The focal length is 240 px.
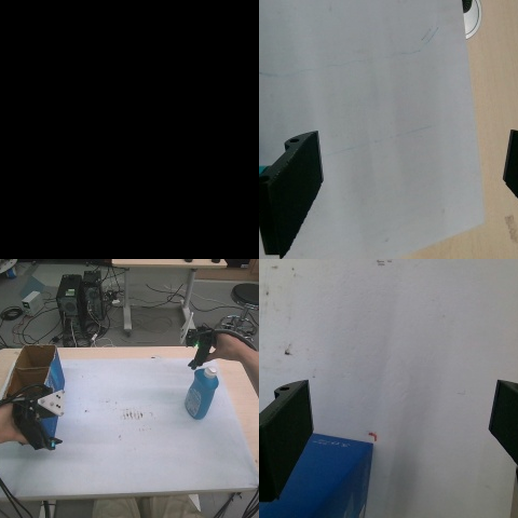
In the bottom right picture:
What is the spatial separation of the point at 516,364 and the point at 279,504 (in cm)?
23.5

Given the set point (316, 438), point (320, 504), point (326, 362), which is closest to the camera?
point (320, 504)

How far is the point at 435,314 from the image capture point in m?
0.247

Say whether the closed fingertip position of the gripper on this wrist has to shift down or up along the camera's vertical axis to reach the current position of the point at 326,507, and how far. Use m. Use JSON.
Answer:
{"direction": "down", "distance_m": 0.056}

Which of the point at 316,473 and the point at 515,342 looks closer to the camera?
the point at 316,473

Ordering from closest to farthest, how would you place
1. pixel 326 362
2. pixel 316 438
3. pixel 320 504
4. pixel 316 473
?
pixel 320 504, pixel 316 473, pixel 316 438, pixel 326 362

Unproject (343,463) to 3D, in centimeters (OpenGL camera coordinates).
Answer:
(-3.5, -5.8, -18.0)

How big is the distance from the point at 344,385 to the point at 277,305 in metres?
0.124

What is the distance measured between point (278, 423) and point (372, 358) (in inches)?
7.26

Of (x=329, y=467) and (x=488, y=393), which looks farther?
(x=488, y=393)

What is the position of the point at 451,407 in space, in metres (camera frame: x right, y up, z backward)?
(0.065, -0.019, -0.244)

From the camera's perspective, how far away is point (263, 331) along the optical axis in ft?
0.885

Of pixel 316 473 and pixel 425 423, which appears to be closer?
pixel 316 473

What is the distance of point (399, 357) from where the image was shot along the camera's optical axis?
25.1 centimetres

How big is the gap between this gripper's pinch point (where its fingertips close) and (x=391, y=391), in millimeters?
137

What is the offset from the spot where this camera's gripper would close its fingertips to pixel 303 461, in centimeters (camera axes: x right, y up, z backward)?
(-7.0, -4.7, -6.0)

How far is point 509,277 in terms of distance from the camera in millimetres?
239

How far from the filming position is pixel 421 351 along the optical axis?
24.8cm

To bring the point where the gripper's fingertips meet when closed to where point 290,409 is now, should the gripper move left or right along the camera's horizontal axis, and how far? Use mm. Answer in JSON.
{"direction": "left", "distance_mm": 42}

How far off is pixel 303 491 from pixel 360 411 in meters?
0.132

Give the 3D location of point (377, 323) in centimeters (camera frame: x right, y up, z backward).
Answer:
(-1.3, 7.1, -25.4)

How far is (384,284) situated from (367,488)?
8.64 inches

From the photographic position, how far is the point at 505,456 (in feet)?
0.776

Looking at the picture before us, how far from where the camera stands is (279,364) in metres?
0.267

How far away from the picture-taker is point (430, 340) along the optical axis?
247 millimetres

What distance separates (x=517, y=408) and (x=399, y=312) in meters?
0.187

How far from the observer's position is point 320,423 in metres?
0.259
